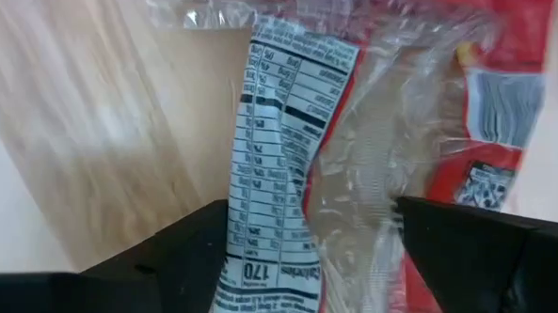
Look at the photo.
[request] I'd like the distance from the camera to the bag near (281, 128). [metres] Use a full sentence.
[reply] The range from the camera to the bag near (281, 128) is 0.096 m.
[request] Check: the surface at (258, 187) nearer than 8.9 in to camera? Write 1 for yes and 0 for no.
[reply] 1
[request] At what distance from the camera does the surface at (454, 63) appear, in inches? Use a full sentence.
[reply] The estimated depth of the surface at (454, 63) from the camera is 4.3 in.
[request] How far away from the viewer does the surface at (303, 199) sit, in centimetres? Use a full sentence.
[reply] Measured from the camera, the surface at (303, 199) is 10.0 cm away.
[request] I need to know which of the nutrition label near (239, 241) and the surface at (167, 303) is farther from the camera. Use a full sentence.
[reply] Of the nutrition label near (239, 241) and the surface at (167, 303), the more remote from the camera is the nutrition label near (239, 241).
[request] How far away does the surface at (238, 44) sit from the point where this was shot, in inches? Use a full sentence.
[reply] The surface at (238, 44) appears at a camera distance of 4.0 in.
